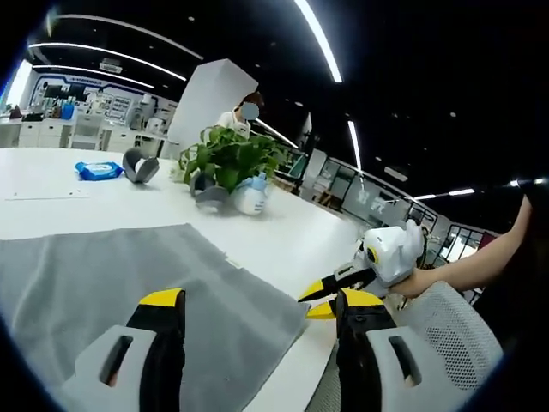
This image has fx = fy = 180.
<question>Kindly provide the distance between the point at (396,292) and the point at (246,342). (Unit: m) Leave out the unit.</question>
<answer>0.217</answer>
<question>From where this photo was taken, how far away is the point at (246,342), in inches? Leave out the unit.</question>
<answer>7.2</answer>
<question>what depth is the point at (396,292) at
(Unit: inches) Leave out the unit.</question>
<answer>7.5</answer>
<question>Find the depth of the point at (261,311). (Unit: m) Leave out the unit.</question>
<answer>0.250</answer>
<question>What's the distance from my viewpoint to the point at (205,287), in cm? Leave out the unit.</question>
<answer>25.0</answer>
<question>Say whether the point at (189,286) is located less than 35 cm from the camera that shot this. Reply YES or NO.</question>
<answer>YES</answer>
